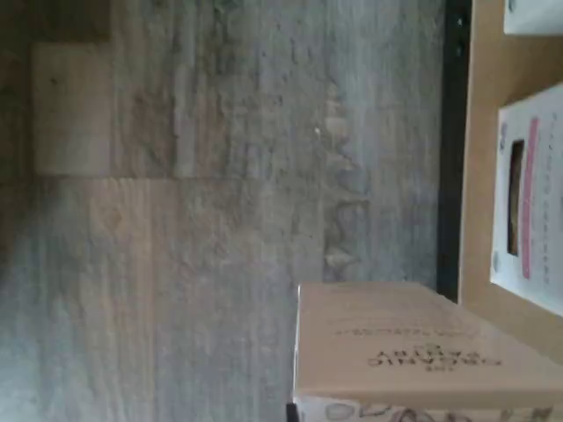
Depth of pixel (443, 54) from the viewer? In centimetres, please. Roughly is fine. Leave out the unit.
43
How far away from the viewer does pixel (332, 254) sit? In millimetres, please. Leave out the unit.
447
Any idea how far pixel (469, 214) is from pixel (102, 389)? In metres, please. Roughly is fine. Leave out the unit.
0.33
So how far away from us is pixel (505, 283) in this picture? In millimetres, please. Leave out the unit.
349
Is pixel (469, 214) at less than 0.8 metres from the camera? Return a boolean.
true
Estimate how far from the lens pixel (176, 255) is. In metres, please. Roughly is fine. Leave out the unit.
0.44
